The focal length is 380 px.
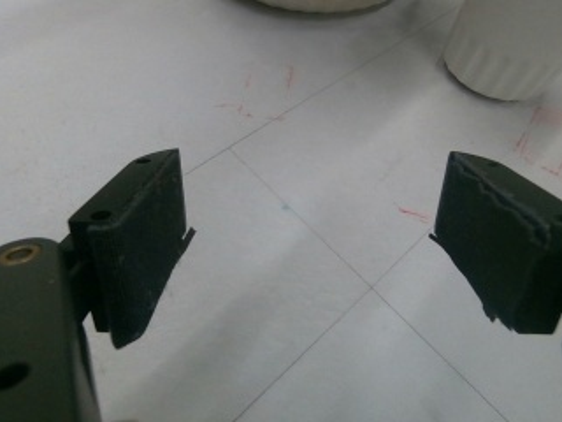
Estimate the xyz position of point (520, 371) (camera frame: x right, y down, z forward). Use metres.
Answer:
(0.088, 0.059, 0.138)

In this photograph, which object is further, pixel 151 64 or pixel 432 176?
pixel 151 64

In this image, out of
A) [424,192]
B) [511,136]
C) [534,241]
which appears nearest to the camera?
[534,241]

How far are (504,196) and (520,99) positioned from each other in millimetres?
156

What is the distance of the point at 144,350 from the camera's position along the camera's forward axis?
5.32 inches

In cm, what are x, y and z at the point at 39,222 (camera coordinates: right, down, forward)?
(-10.0, 0.5, 15.8)

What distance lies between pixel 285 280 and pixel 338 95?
11.0 cm

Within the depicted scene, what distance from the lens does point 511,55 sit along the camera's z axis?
0.595 feet

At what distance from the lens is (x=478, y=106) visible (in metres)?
0.209

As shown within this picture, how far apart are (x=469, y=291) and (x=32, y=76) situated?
237 millimetres

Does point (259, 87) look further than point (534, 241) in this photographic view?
Yes

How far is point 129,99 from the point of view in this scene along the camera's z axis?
0.197m

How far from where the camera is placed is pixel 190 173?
17.6 cm

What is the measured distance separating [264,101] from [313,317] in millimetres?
116

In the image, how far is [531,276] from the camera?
0.075m

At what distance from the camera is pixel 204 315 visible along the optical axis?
14.3 centimetres

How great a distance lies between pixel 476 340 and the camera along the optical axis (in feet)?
0.470

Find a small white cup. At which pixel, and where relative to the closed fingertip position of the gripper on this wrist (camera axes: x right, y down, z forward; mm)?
(524, 41), offset (107, -74, 66)
